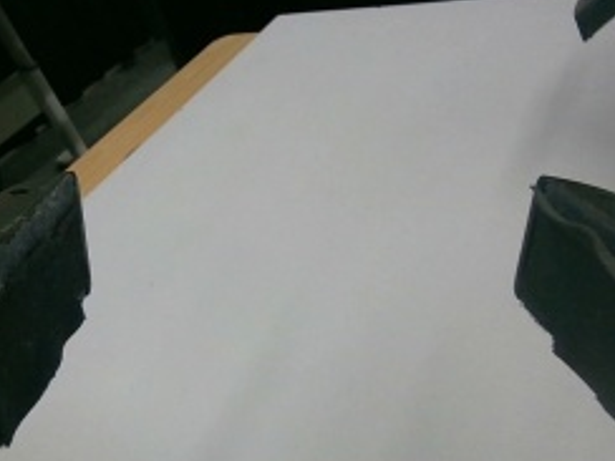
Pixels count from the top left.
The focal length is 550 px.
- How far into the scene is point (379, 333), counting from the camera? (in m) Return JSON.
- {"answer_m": 0.272}
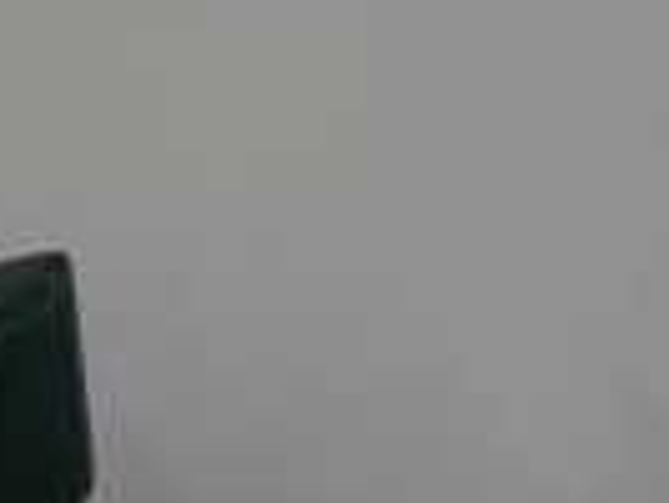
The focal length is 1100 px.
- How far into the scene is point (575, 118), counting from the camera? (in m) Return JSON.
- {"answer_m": 0.215}
